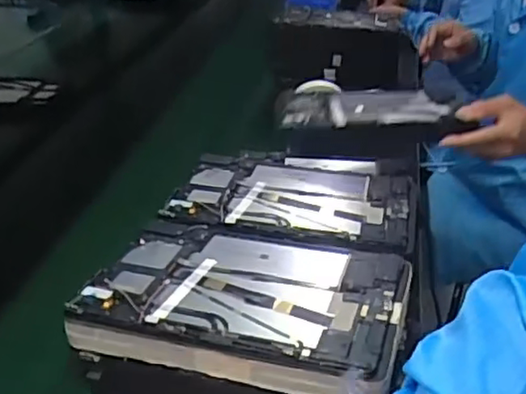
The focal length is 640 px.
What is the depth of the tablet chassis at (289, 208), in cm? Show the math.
Opposite edges: (166, 200), (415, 233)
Actual size ≈ 25.8 cm
Size in pixels = √((415 − 166)² + (233 − 200)²) = 251 px
Depth = focal length × actual size ÷ size in pixels = 640 × 25.8 ÷ 251 = 65.8 cm
